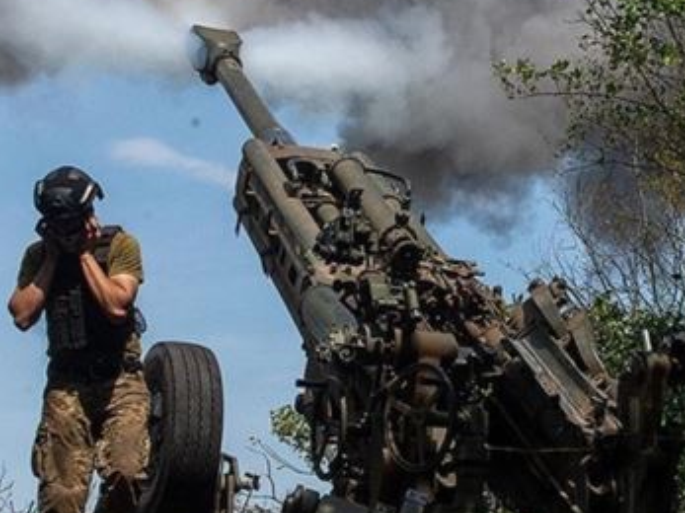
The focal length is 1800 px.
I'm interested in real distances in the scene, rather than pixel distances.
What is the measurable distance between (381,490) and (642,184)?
5.56 metres

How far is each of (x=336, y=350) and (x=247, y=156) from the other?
251 centimetres

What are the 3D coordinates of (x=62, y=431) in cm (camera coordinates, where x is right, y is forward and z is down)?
(-111, 711, 69)

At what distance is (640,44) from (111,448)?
16.8ft

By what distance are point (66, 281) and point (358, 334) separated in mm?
1358

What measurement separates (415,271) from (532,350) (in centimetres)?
75

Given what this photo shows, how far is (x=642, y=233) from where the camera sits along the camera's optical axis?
43.5 feet

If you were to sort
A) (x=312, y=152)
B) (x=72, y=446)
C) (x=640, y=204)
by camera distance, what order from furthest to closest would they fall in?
(x=640, y=204) → (x=312, y=152) → (x=72, y=446)

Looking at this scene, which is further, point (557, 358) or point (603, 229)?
point (603, 229)

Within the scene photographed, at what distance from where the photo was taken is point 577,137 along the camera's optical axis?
1165 centimetres

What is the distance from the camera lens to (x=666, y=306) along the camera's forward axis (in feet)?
40.3

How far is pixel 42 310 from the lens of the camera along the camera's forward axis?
718 centimetres

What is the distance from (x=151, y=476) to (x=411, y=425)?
3.67 ft

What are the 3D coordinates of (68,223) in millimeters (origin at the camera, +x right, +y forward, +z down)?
(-1091, 7147, -130)

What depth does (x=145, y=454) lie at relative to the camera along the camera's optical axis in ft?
23.9

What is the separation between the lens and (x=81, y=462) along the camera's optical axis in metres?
7.12

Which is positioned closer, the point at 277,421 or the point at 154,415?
the point at 154,415

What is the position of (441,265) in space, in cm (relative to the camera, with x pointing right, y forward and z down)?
(47, 855, 4)

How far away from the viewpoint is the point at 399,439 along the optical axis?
7.64 m

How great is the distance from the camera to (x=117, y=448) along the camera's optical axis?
720 cm

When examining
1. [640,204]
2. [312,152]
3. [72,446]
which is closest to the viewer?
[72,446]

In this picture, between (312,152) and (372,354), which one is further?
(312,152)

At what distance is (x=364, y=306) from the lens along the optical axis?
8122mm
